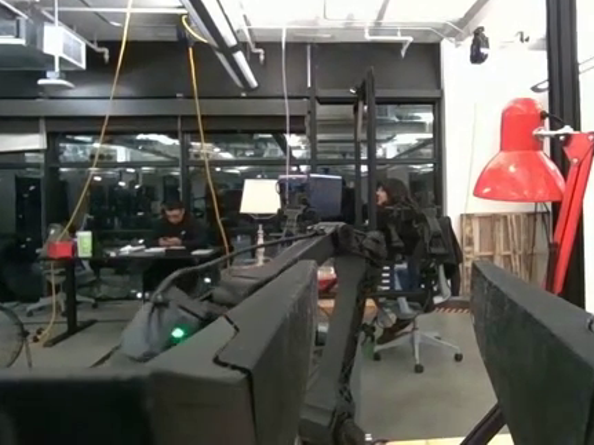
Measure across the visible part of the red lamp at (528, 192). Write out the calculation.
True span ≈ 13.5 cm
Edge pixels: (478, 179), (582, 206)
Span in the image = sqrt((582 - 478)^2 + (206 - 179)^2) = 107 px
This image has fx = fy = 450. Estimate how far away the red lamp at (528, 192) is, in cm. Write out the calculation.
Depth = focal length * true span / span in the image = 450 * 13.5 / 107 = 56.8 cm
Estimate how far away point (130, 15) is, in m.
4.507
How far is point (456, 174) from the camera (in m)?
5.098
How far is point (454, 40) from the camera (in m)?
5.139
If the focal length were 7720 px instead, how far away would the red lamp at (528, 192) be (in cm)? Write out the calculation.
Depth = focal length * true span / span in the image = 7720 * 13.5 / 107 = 974.0 cm
